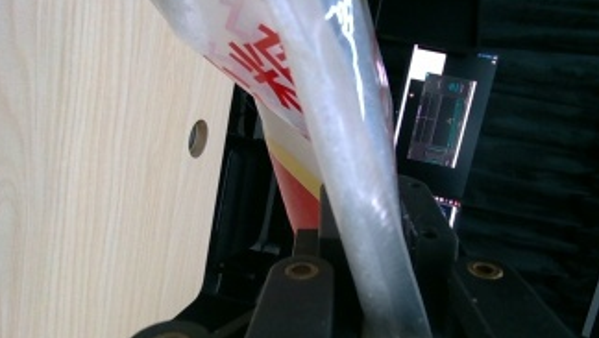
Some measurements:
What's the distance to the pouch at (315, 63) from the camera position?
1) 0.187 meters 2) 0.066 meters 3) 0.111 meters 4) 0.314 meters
2
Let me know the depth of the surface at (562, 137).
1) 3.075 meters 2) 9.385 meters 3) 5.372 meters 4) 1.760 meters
4
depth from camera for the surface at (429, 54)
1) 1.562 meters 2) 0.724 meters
1
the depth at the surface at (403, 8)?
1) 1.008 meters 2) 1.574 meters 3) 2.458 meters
2
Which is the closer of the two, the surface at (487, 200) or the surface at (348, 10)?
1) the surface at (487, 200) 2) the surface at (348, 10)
2
